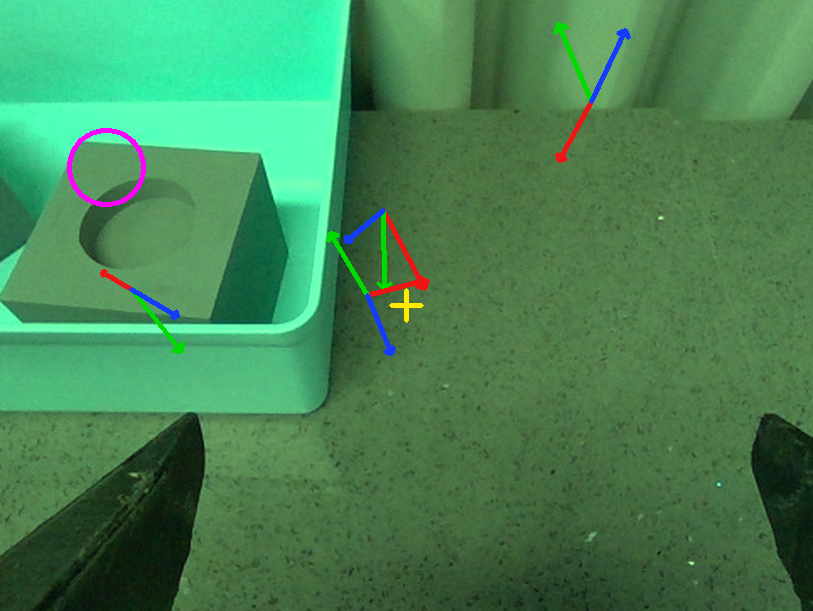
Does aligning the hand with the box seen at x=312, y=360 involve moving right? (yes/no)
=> No
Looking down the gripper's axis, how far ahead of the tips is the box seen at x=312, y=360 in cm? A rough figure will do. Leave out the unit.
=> 15
